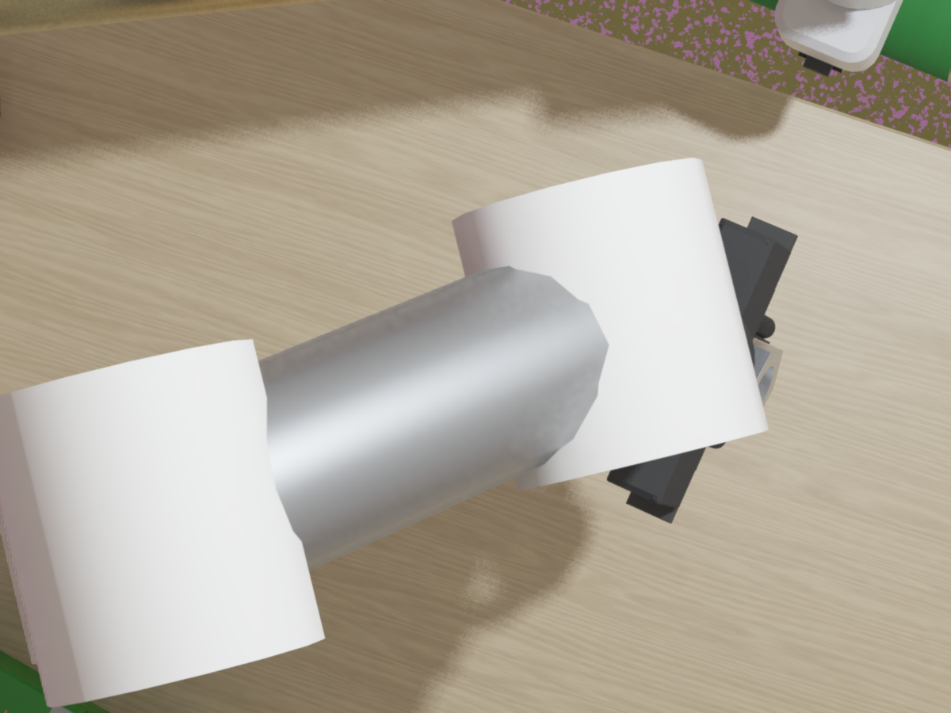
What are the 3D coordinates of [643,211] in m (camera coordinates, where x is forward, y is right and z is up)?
(1.165, 0.060, 0.052)

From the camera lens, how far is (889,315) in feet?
5.772

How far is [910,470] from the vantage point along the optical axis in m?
1.757

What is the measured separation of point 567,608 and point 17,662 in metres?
0.296

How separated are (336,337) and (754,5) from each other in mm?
1621

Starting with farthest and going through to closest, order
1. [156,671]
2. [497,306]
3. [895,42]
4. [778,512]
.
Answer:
[778,512], [895,42], [497,306], [156,671]

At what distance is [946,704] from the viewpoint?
1753 mm

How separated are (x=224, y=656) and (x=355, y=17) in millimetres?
770

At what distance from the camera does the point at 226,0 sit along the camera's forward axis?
1355 millimetres

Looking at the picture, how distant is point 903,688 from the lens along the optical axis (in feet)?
5.751

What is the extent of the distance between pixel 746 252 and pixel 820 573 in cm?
45.3

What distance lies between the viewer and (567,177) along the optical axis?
1.762m

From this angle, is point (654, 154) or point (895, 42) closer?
point (895, 42)

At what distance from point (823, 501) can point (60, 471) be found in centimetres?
77.7

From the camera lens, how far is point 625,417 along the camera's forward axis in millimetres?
1158

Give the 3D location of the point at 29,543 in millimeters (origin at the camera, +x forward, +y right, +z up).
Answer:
(1062, -145, -61)

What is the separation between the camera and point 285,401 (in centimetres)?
109.3

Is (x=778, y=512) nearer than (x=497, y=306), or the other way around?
(x=497, y=306)

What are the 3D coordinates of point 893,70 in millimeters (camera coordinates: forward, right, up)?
(2697, 346, 236)

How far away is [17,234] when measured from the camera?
69.29 inches

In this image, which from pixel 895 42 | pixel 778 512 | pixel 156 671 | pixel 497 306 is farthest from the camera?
pixel 778 512

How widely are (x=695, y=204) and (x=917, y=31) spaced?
478mm
